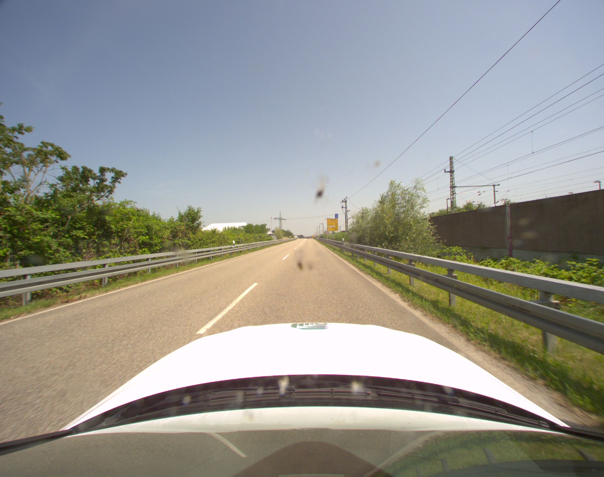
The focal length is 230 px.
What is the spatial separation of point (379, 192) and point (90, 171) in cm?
1521

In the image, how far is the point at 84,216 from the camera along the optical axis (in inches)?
328

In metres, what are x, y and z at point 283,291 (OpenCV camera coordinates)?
(-0.62, 1.46, 6.20)

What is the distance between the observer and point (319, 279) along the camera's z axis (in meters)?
7.81

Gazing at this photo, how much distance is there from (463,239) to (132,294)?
17.3m

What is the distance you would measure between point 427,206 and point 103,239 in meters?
16.7

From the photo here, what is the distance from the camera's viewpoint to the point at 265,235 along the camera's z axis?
137ft

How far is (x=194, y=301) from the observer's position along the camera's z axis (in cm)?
542

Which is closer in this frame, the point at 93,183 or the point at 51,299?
the point at 51,299

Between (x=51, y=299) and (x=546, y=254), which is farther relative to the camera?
(x=546, y=254)

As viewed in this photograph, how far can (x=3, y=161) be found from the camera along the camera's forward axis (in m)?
5.87

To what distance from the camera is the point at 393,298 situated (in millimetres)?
5280

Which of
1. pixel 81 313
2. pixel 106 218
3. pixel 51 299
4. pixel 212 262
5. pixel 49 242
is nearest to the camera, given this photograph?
pixel 81 313

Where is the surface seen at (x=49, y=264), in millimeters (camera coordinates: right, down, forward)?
(-7667, 822, 6756)

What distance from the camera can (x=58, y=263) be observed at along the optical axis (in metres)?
7.19

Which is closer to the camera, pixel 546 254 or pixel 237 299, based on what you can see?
pixel 237 299

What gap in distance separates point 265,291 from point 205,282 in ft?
8.67

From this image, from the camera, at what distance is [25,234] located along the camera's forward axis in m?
6.35

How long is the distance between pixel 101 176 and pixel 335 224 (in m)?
38.1

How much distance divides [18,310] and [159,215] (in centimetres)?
1179

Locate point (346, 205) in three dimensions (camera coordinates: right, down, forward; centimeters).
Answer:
(1037, -815, 5845)

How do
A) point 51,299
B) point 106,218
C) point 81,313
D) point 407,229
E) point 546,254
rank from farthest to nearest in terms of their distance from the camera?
point 407,229 → point 546,254 → point 106,218 → point 51,299 → point 81,313

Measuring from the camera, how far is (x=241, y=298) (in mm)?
5629
